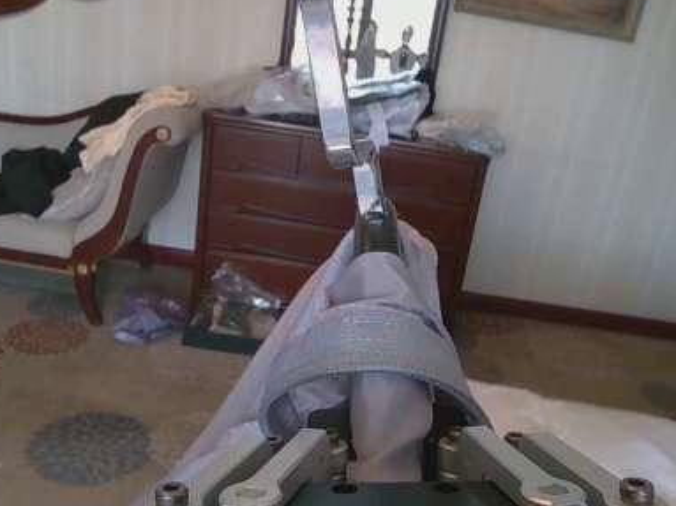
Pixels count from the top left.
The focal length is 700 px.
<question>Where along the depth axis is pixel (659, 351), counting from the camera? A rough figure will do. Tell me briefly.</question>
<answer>About 3.5 m from the camera.</answer>
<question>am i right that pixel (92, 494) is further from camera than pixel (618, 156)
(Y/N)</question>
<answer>N</answer>
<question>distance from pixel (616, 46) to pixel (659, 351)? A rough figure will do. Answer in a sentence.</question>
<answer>The distance is about 1.5 m.</answer>
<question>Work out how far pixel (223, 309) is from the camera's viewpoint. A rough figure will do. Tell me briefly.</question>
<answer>Somewhere near 3.0 m.</answer>
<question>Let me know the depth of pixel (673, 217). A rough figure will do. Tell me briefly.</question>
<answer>Maybe 3.4 m.</answer>
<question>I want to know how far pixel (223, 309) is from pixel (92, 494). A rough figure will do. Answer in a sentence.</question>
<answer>That's roughly 1.1 m.</answer>
